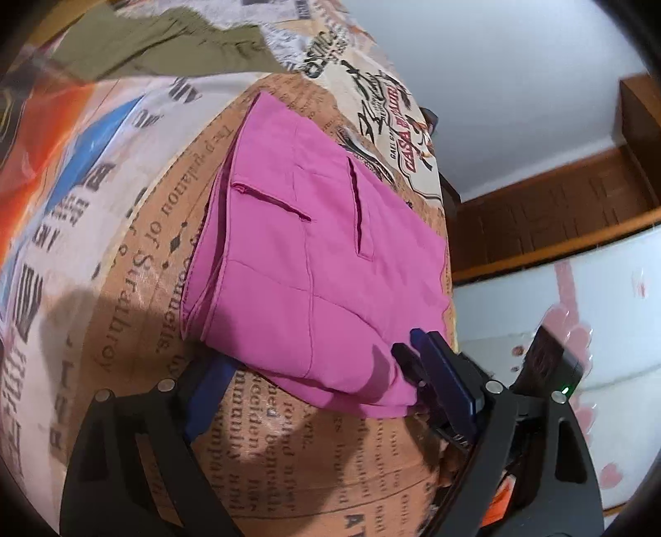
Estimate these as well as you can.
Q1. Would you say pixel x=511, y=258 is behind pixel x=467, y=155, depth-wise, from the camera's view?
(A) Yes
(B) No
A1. (B)

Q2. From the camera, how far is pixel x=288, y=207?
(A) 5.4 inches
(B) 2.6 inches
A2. (A)

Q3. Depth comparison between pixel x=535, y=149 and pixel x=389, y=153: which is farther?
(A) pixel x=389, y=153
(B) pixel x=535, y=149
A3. (B)

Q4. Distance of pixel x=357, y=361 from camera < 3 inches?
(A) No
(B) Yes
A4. (A)

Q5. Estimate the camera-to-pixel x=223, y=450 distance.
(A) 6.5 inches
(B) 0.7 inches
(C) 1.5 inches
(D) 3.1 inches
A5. (D)

